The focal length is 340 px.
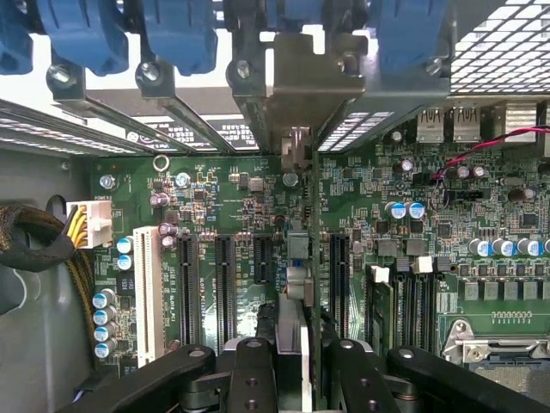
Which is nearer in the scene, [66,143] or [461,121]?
[66,143]

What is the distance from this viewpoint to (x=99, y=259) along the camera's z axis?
0.609 ft

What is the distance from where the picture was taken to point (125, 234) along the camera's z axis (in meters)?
0.185

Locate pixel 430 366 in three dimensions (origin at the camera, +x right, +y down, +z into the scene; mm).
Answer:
(43, 43, 92)

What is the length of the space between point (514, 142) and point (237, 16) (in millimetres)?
145

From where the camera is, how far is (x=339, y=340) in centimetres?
10.9

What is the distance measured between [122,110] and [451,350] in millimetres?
196

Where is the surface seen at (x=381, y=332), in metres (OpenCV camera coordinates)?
(0.053, 0.060, 0.166)

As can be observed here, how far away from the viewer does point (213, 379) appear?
91 mm

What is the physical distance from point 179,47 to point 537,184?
0.652 feet

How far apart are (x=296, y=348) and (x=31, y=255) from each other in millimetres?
106

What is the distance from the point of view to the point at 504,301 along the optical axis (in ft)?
0.601

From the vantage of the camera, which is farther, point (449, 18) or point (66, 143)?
point (66, 143)

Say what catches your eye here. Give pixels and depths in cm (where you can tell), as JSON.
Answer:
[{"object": "green motherboard", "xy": [481, 214], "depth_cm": 18.1}, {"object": "thin green circuit-board gpu", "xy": [303, 257]}]

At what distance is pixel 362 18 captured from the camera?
2.56 inches

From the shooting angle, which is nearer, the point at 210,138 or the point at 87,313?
the point at 210,138

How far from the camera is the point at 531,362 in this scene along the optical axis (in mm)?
183

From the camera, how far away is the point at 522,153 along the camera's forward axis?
0.165m
